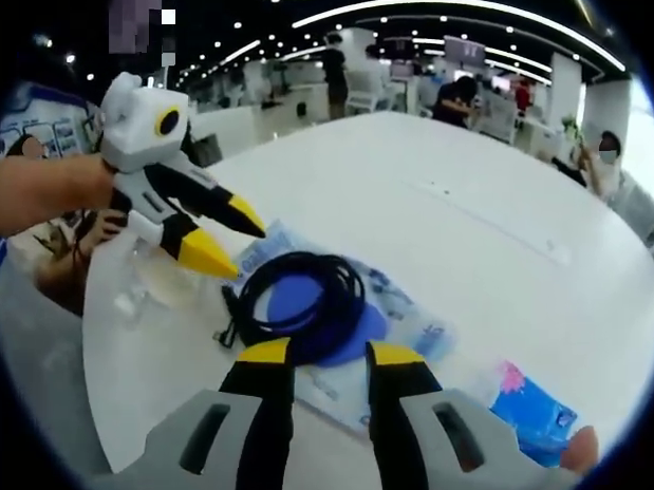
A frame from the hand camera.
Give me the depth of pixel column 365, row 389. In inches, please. 5.2in
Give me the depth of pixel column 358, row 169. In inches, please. 15.5in
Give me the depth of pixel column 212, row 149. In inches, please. 62.0in
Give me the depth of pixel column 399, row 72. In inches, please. 97.2in
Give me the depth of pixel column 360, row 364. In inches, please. 5.8in
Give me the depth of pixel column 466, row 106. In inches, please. 65.1in
